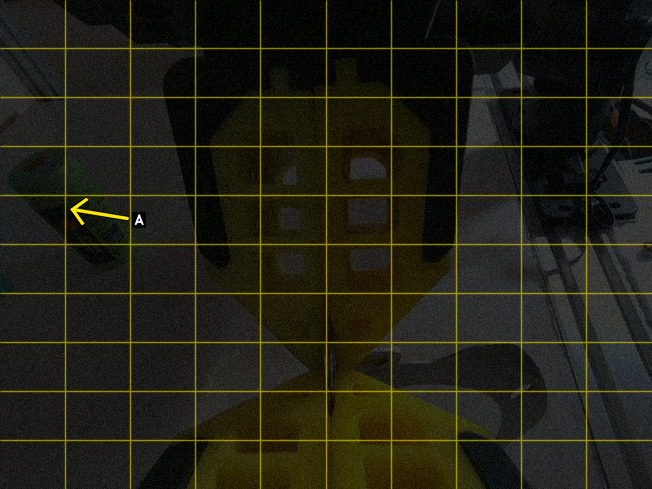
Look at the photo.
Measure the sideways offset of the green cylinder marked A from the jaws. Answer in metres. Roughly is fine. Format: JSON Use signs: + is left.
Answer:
{"left_m": 0.21}
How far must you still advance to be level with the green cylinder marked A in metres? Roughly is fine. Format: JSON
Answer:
{"answer_m": 0.23}
